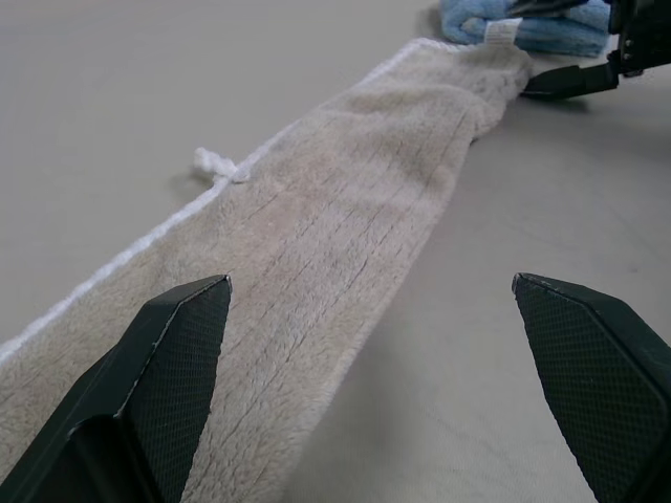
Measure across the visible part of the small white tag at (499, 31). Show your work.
Physical size ≈ 2.5 cm
Endpoints: (485, 31), (516, 31)
Apparent size = 516 − 485 = 31 px
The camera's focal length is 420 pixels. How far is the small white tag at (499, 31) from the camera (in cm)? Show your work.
Depth = focal length × physical size / apparent size = 420 × 2.5 / 31 = 33.9 cm
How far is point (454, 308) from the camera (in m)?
0.17
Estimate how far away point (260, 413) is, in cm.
13.4
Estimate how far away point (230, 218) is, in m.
0.19
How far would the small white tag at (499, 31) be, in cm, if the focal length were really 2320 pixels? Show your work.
Depth = focal length × physical size / apparent size = 2320 × 2.5 / 31 = 187.1 cm
